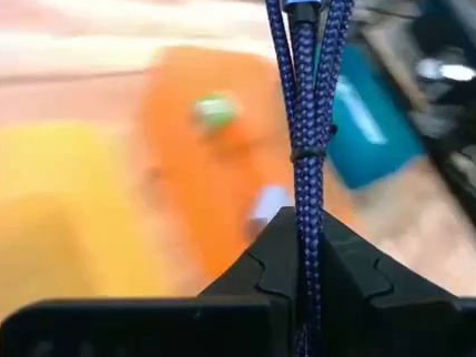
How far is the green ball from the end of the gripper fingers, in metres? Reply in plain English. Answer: It measures 0.264m.
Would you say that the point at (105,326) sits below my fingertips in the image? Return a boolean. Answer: True.
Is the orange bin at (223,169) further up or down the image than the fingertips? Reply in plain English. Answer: The orange bin at (223,169) is further up in the image.
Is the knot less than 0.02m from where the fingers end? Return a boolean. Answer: false
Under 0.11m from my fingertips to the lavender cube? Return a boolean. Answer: false
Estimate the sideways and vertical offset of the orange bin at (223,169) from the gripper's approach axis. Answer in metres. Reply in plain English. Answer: It's 0.057m left and 0.071m down in the gripper's frame.
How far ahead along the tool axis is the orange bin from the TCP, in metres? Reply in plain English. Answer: Roughly 0.229m ahead of the tips.
